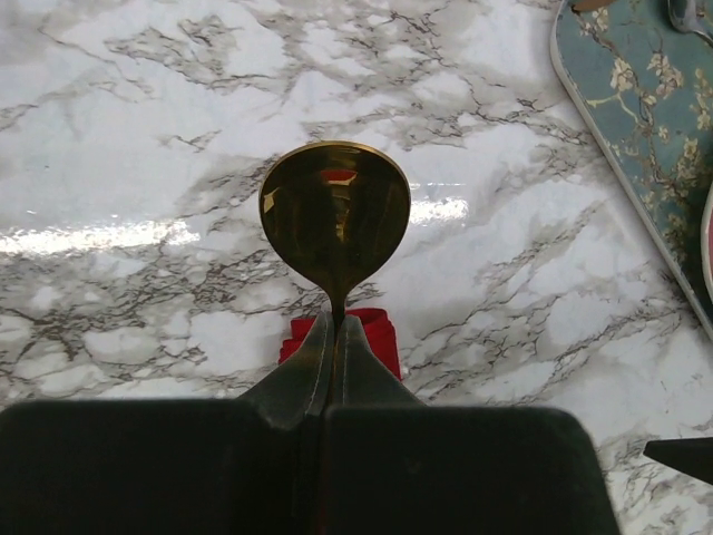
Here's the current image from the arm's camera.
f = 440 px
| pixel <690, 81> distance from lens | 0.36 metres |
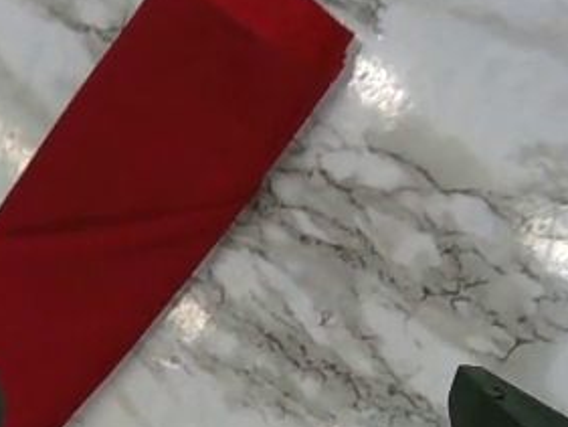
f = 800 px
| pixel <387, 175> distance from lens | 0.33 metres |
